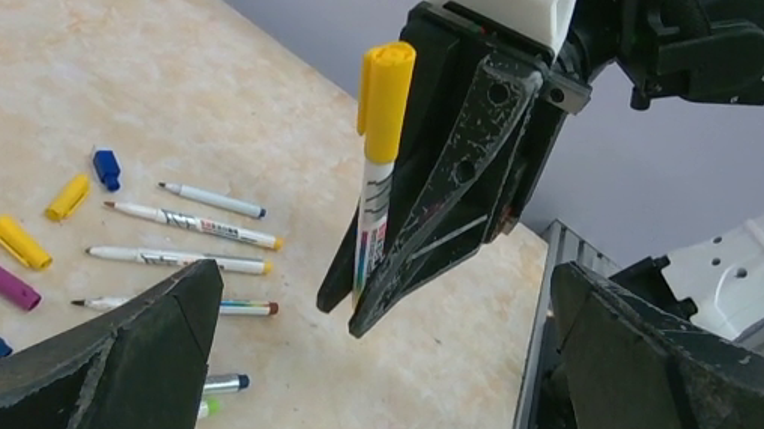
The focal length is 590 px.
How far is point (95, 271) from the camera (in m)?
0.377
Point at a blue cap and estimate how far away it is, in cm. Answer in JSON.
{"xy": [103, 160], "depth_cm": 43.4}
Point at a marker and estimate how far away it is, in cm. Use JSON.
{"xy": [181, 220], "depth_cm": 43.8}
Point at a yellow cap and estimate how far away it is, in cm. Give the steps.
Location: (387, 63)
Edge pixels: (359, 96), (405, 105)
Apparent span = √((405 - 359)² + (105 - 96)²) = 47 px
Real span ≈ 1.4 cm
Distance from the camera = focal length · real span / apparent span = 590 · 1.4 / 47 = 17.6 cm
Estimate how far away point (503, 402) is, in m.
0.491
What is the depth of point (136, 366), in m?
0.098
